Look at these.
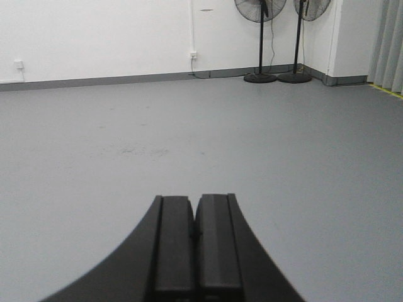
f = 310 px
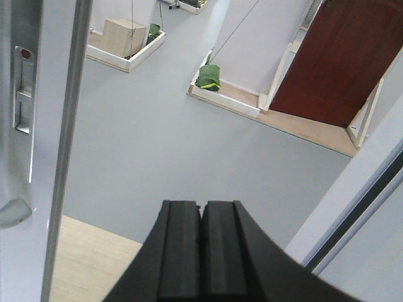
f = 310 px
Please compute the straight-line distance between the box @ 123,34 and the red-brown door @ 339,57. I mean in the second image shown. Roughly 5.8 feet.
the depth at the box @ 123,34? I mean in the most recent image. Roughly 8.1 feet.
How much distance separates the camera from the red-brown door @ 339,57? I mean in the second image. Roughly 8.5 feet.
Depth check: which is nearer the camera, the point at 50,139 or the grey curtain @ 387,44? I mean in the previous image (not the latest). The point at 50,139.
